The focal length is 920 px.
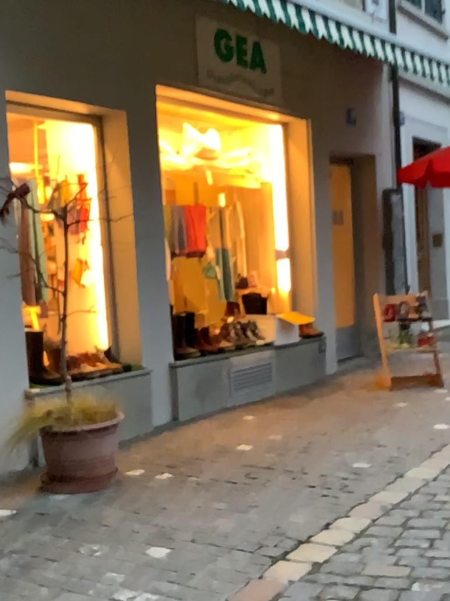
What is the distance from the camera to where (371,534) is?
3982 mm

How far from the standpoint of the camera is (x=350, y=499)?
14.6ft

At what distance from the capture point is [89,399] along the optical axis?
4887 millimetres

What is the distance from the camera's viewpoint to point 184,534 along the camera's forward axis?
4.04m

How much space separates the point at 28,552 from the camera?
12.8ft

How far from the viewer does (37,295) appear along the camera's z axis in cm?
478

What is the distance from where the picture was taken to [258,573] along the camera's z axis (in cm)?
359
